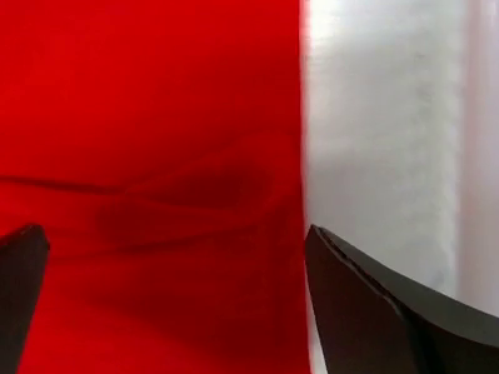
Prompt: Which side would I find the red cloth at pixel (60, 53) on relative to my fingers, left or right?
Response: left

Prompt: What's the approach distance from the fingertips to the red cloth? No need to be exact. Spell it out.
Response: eight centimetres

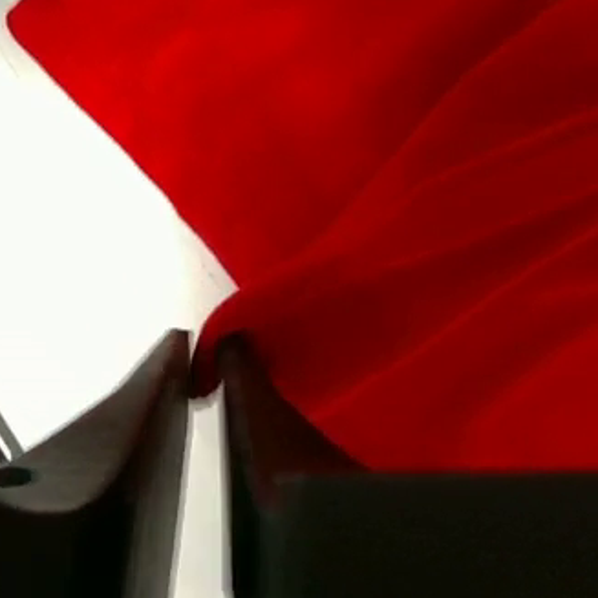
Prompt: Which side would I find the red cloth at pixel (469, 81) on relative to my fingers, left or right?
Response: right

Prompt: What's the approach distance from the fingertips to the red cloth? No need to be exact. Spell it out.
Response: three centimetres

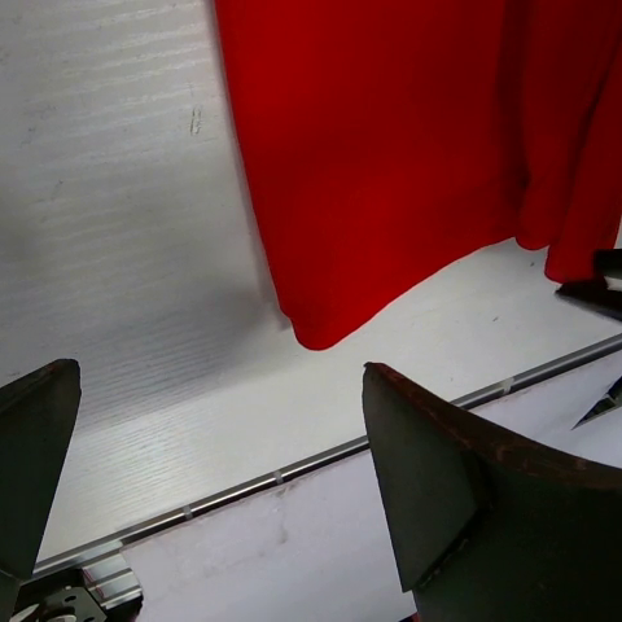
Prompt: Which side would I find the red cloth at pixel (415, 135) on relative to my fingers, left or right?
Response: right

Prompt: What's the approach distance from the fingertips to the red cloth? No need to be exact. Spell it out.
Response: six centimetres

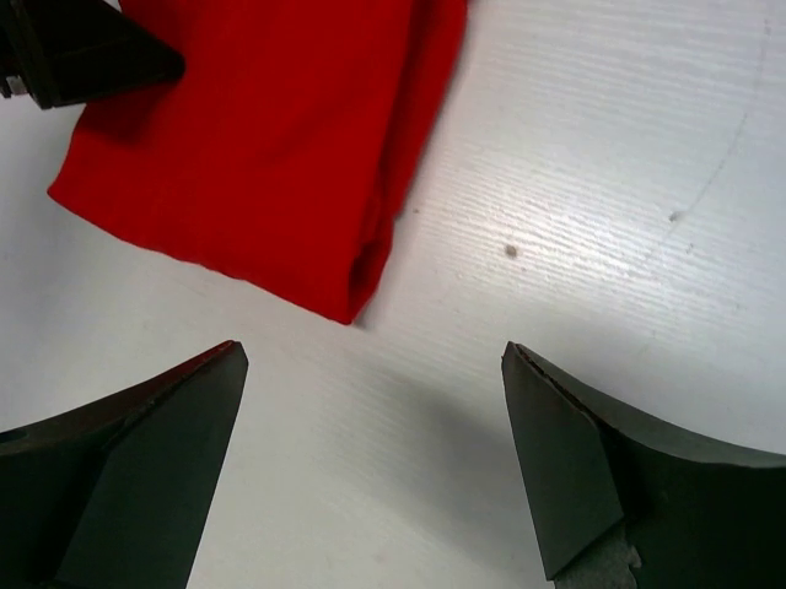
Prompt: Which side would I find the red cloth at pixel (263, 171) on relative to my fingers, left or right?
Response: left

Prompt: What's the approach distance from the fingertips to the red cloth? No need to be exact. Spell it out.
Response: thirteen centimetres

